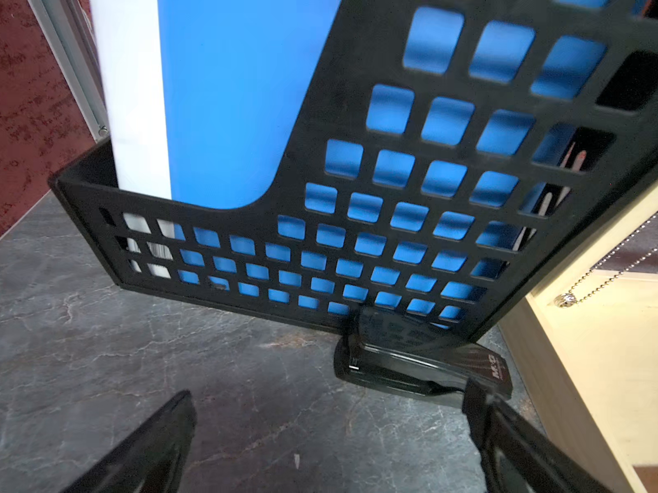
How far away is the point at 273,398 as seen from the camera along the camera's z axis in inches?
6.75

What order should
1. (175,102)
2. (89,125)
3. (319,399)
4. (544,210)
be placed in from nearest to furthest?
(544,210), (175,102), (319,399), (89,125)

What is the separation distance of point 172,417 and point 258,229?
8.5cm

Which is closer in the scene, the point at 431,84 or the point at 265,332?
the point at 431,84

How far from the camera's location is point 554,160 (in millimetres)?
106

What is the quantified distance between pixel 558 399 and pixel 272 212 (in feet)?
0.656

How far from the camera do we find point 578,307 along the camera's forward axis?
24.4cm

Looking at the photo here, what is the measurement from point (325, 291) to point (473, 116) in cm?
11.7

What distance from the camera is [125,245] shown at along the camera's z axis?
18.1 cm

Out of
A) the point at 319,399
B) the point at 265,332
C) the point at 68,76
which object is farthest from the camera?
the point at 68,76

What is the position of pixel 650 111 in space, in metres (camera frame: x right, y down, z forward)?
(0.099, -0.039, 0.083)

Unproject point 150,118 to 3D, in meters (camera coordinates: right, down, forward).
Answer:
(-0.096, -0.065, 0.150)

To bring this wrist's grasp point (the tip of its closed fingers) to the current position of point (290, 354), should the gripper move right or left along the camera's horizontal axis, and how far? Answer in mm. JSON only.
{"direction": "left", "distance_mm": 27}

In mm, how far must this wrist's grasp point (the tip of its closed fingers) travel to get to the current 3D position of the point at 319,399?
88

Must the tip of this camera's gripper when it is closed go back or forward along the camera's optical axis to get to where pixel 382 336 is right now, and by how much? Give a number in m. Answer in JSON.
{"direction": "forward", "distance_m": 0.061}

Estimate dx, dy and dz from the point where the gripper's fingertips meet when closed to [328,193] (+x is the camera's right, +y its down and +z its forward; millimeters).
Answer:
(-2, -73, 33)

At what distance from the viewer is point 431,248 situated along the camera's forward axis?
0.442 feet

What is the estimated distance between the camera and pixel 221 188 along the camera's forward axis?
0.162 metres

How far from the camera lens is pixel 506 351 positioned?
0.209 metres

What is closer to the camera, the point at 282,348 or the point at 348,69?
the point at 348,69

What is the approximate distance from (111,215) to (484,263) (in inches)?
8.06

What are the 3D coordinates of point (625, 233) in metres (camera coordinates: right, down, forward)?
(0.168, -0.007, 0.154)

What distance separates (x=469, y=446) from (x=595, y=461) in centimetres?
6.2

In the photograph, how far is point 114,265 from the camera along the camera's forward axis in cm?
19.1

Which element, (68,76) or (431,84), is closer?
(431,84)

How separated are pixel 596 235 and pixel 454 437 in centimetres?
14.0

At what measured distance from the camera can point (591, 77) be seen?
0.081 meters
